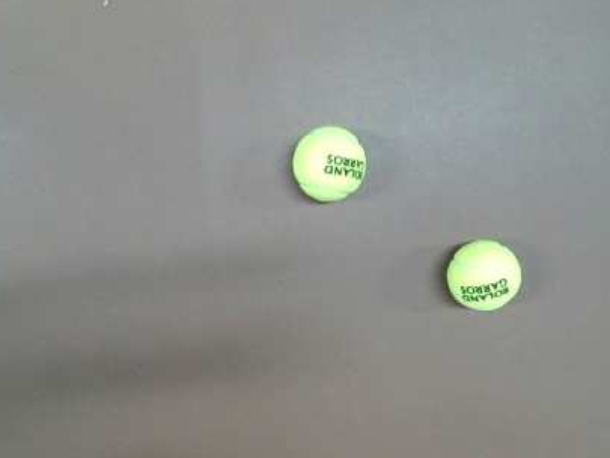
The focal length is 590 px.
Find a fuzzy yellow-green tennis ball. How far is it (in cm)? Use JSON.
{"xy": [330, 155], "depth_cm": 51.5}
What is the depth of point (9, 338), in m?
0.614
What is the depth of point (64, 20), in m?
0.555
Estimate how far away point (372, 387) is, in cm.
62.2
